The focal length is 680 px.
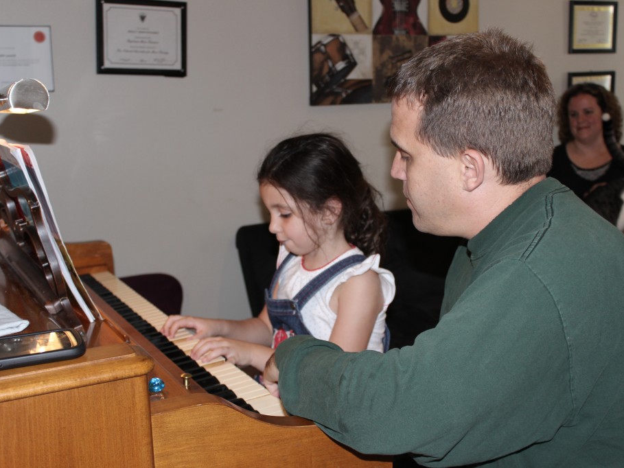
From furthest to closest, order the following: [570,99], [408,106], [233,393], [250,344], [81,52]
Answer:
[570,99] > [81,52] > [250,344] > [233,393] > [408,106]

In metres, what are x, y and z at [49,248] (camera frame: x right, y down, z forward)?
(-0.50, 0.03, 1.29)

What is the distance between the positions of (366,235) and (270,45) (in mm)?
1559

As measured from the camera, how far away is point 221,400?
111 cm

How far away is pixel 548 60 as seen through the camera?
391 cm

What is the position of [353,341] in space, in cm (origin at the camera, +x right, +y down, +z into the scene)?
(10, 26, 162)

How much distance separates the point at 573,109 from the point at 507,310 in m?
3.14

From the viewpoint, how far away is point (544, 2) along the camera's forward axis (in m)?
3.85

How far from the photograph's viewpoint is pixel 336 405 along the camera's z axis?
3.07ft

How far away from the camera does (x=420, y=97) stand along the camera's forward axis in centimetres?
107

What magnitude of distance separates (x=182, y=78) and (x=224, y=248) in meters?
0.80

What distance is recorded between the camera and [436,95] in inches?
41.4

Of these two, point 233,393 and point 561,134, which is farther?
point 561,134

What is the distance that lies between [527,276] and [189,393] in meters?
0.61

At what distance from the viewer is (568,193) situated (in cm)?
105

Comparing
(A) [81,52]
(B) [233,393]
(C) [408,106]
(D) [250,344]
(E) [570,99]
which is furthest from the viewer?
(E) [570,99]

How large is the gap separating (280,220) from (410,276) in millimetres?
1593

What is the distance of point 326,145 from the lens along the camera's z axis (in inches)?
72.1

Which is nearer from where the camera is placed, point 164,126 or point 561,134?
point 164,126

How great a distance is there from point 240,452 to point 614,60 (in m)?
3.90

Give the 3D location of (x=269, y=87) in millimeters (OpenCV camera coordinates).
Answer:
(-197, -679, 3146)

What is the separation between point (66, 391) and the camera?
925 mm

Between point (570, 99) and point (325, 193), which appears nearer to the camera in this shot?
point (325, 193)
